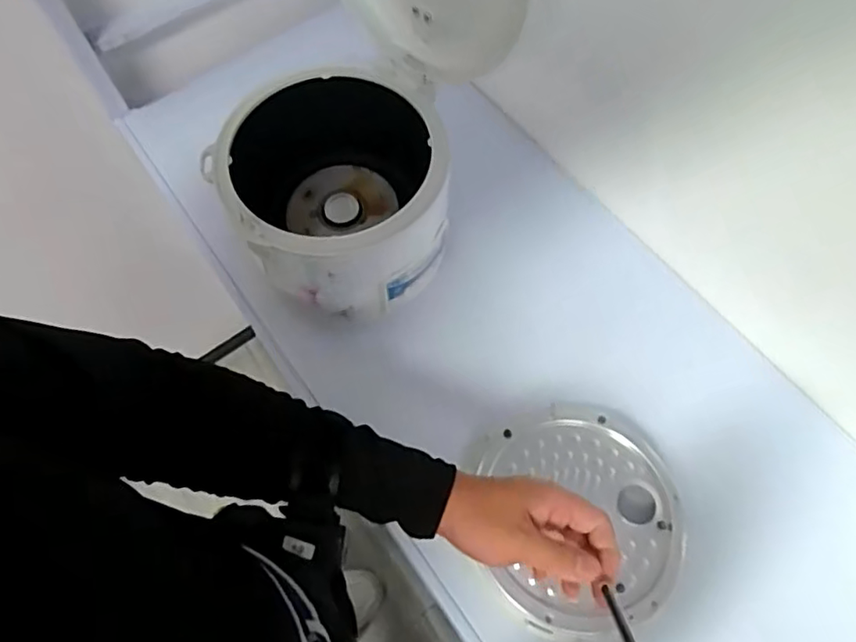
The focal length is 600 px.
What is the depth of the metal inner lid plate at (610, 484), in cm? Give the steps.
Opposite edges: (575, 404), (575, 634)
True span ~ 21.0 cm
Span in pixels = 634 - 404 = 230 px
Depth = focal length * true span / span in pixels = 600 * 21.0 / 230 = 54.8 cm
